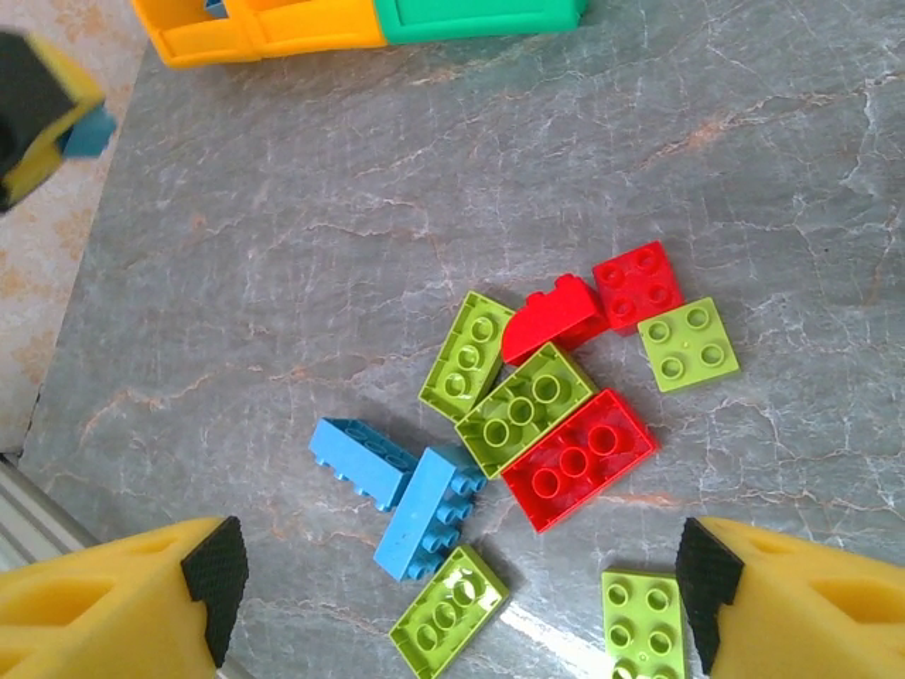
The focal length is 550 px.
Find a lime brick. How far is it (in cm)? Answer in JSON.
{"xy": [686, 340], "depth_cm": 22.6}
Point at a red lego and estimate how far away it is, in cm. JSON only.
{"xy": [601, 442], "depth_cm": 23.8}
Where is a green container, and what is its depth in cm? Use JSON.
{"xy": [429, 21], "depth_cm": 30.6}
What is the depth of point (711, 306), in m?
0.22
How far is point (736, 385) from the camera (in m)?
0.23
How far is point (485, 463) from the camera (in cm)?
25.9
